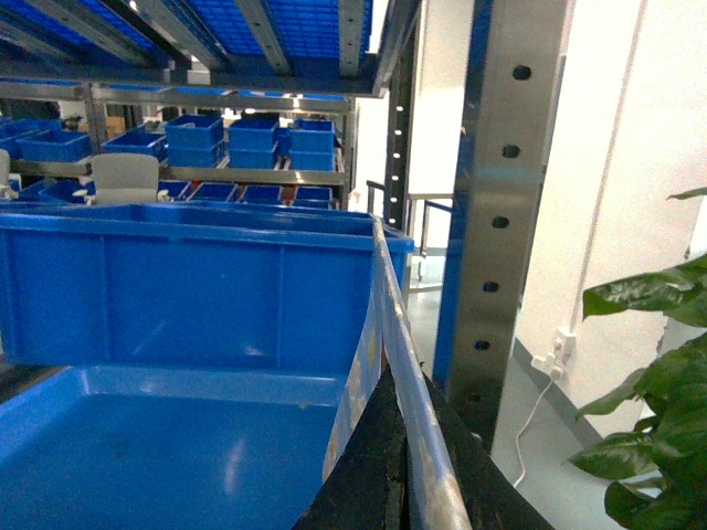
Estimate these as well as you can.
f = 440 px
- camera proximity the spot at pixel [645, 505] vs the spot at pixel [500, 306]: spot at pixel [500, 306]
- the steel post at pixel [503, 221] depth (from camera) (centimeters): 33.0
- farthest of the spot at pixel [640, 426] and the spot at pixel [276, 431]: spot at pixel [640, 426]
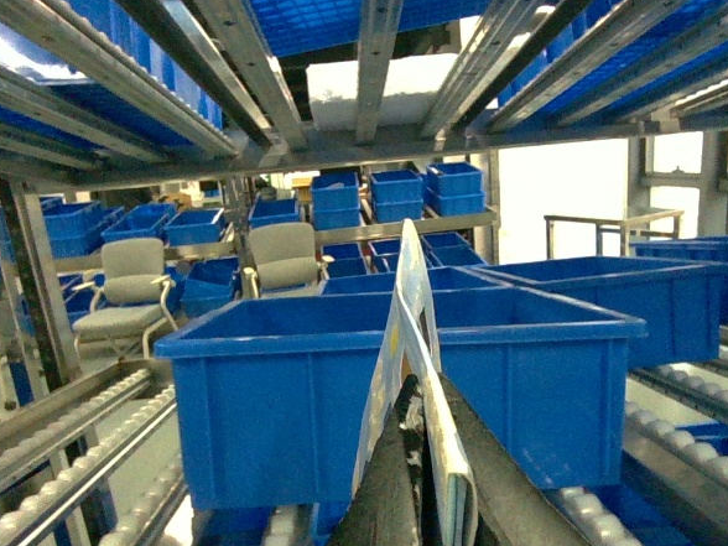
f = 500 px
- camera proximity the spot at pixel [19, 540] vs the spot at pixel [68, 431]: spot at pixel [19, 540]
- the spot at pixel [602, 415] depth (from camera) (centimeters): 49.0
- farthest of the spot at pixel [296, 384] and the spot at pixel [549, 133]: spot at pixel [549, 133]
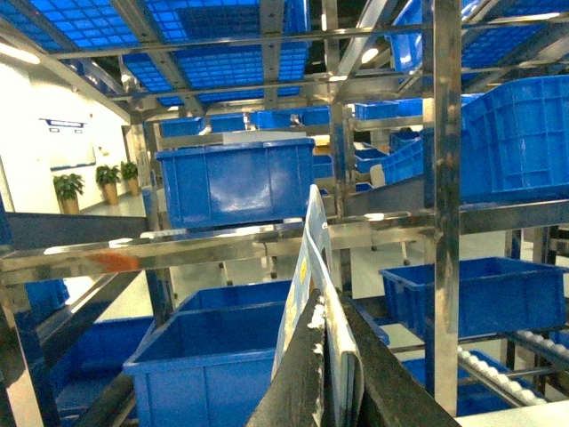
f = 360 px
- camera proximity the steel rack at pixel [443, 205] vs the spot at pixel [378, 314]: steel rack at pixel [443, 205]
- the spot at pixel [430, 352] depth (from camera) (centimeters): 57.9
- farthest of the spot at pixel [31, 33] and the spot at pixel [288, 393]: spot at pixel [31, 33]
